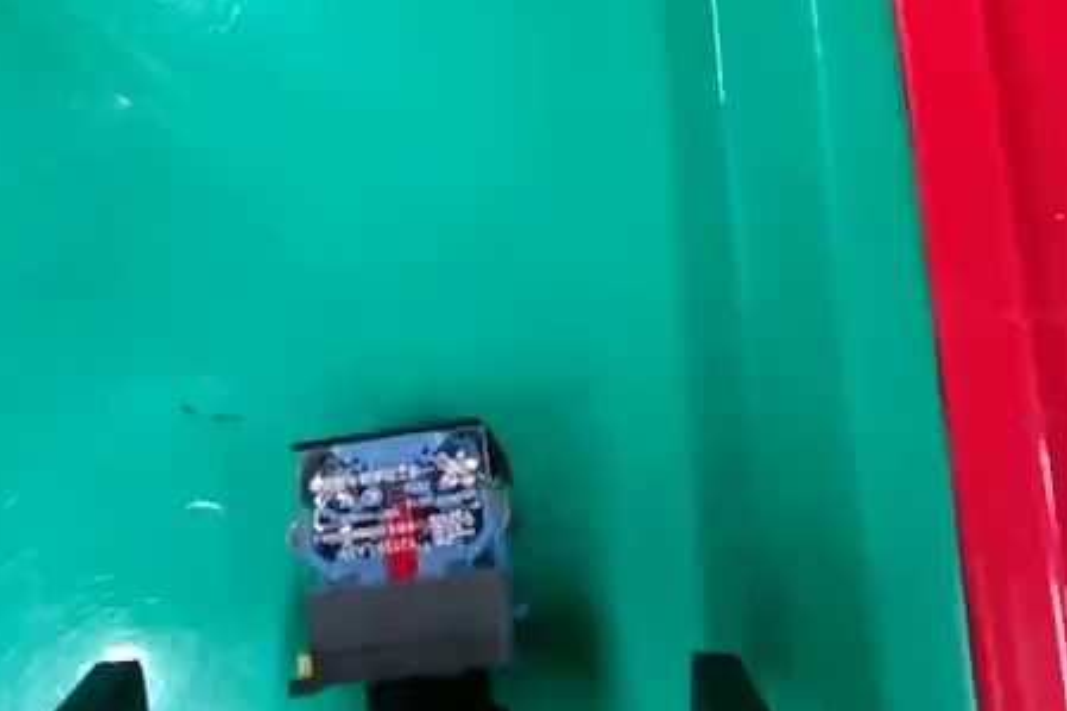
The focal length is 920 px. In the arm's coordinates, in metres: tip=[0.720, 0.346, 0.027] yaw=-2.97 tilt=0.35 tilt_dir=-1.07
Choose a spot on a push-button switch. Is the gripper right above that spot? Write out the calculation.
Push-button switch: pixel (412, 600)
Going straight down, the gripper lands at: (427, 664)
Error right in the picture ≈ 0.000 m
Error up in the picture ≈ 0.011 m
Picture right, in the arm's axes = (cos(yaw), sin(yaw)) = (cos(-2.97), sin(-2.97)) = (-0.985, -0.171)
Picture up, in the arm's axes = (-sin(yaw), cos(yaw)) = (0.171, -0.985)
Move = error right × picture right + error up × picture up = 0.000 × (-0.985, -0.171) + 0.011 × (0.171, -0.985) = (0.002, -0.011) m
Goal = tip + move = (0.720, 0.346) + (0.002, -0.011) = (0.722, 0.335) m
Distance to move = √(0.002² + (-0.011)²) = 0.011 m
Lined up (within 0.02 m)? 0.011 < 0.02, so yes
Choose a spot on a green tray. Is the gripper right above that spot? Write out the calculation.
Green tray: pixel (188, 317)
Going straight down, the gripper lands at: (427, 664)
Error right in the picture ≈ -0.053 m
Error up in the picture ≈ 0.066 m
Picture right, in the arm's axes = (cos(yaw), sin(yaw)) = (cos(-2.97), sin(-2.97)) = (-0.985, -0.171)
Picture up, in the arm's axes = (-sin(yaw), cos(yaw)) = (0.171, -0.985)
Move = error right × picture right + error up × picture up = -0.053 × (-0.985, -0.171) + 0.066 × (0.171, -0.985) = (0.063, -0.056) m
Goal = tip + move = (0.720, 0.346) + (0.063, -0.056) = (0.783, 0.290) m
Distance to move = √(0.063² + (-0.056)²) = 0.084 m
Lined up (within 0.02 m)? 0.084 ≥ 0.02, so no
